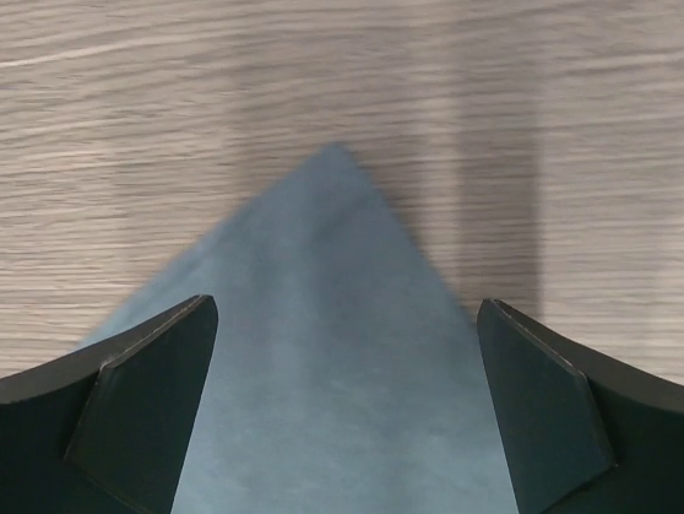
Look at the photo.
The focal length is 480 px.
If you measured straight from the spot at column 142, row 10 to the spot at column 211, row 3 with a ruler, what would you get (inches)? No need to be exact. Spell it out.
one inch

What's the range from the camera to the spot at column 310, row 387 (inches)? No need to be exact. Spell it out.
seven inches

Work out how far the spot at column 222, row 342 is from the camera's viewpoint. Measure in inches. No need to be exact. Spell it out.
seven inches

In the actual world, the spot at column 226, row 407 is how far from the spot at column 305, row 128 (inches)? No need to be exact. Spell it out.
four inches

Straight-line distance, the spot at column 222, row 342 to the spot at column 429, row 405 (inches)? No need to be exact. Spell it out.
three inches

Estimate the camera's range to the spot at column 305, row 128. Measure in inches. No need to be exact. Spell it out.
six inches

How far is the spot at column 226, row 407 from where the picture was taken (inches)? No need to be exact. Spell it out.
seven inches

